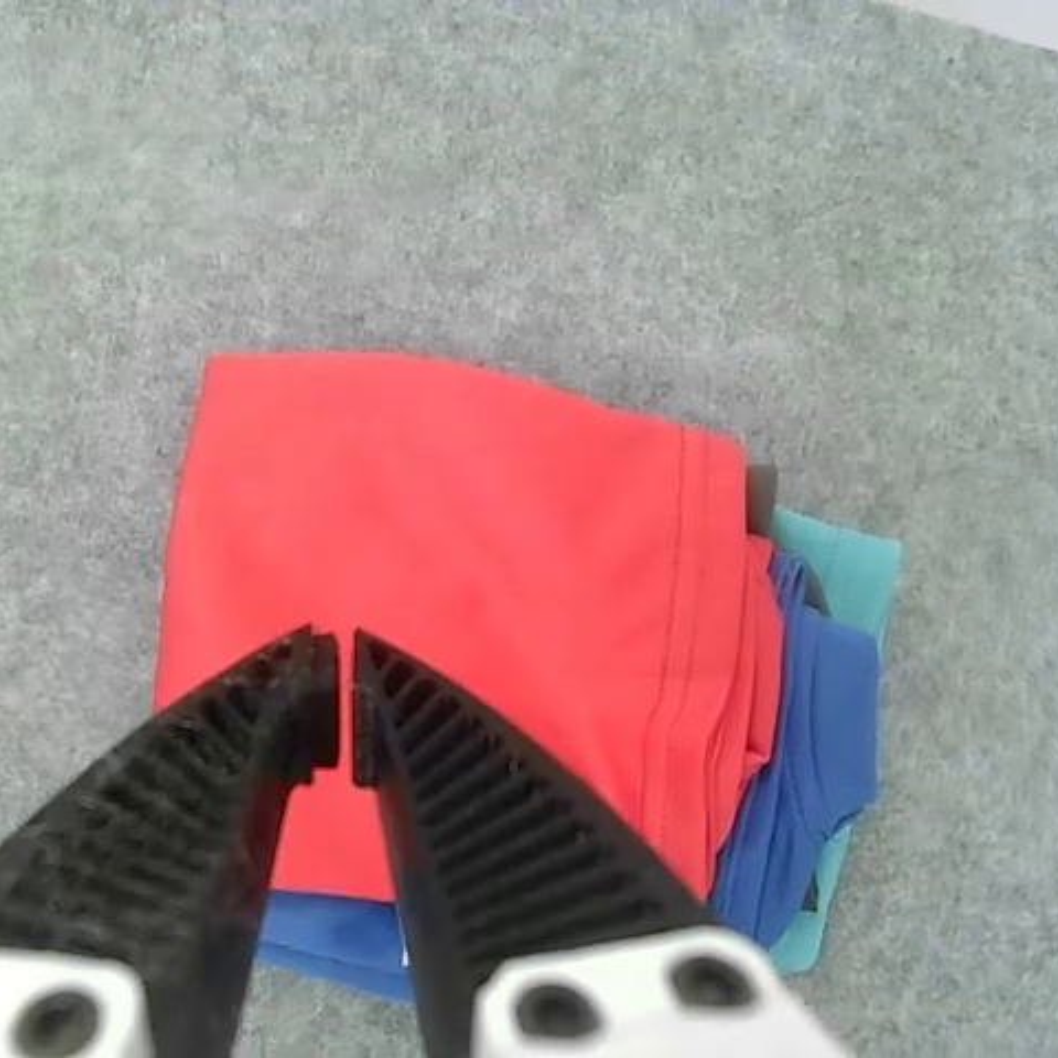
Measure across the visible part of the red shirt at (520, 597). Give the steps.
Actual size ≈ 17.3 cm
Endpoints: (182, 480), (777, 687)
Size in pixels = √((777 - 182)² + (687 - 480)²) = 630 px
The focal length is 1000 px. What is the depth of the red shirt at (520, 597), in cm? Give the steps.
Distance = focal length × actual size / size in pixels = 1000 × 17.3 / 630 = 27.5 cm
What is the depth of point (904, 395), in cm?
36.4
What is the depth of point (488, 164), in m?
0.350
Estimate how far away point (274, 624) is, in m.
0.268
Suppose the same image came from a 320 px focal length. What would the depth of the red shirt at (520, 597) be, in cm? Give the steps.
Distance = focal length × actual size / size in pixels = 320 × 17.3 / 630 = 8.8 cm
